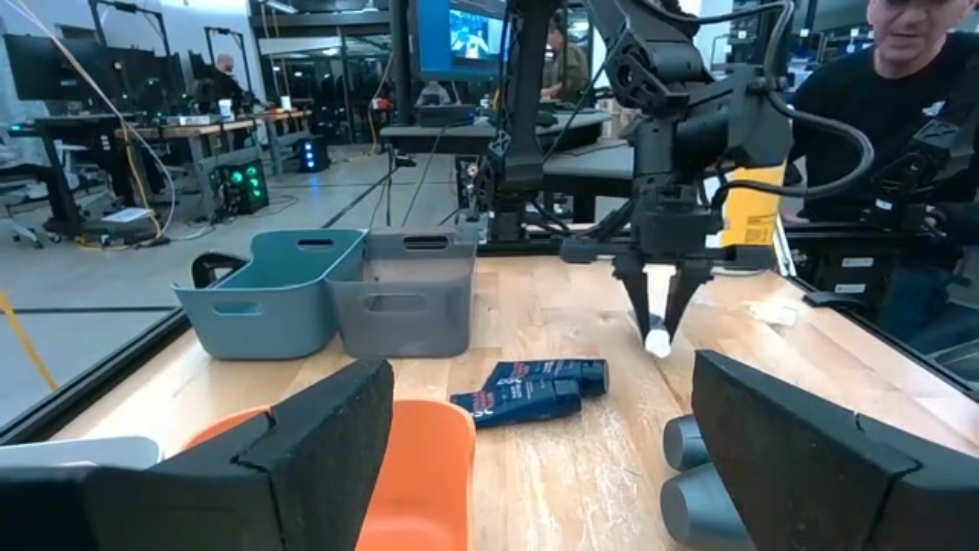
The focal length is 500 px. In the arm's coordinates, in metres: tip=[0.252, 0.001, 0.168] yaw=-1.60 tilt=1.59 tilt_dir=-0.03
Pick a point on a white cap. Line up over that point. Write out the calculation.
White cap: at (658, 337)
Spot straight below the gripper: below the image
Error right in the image ≈ 0.132 m
Error up in the image ≈ 0.312 m
Image right, in the arm's axes = (cos(yaw), sin(yaw)) = (cos(-1.60), sin(-1.60)) = (-0.029, -1.000)
Image up, in the arm's axes = (-sin(yaw), cos(yaw)) = (1.000, -0.029)
Move = error right × image right + error up × image up = 0.132 × (-0.029, -1.000) + 0.312 × (1.000, -0.029) = (0.308, -0.141) m
Target = tip + move = (0.252, 0.001) + (0.308, -0.141) = (0.560, -0.140) m
Distance to move = √(0.308² + (-0.141)²) = 0.339 m
Lined up to begin with (within 0.02 m)? 0.339 ≥ 0.02, so no
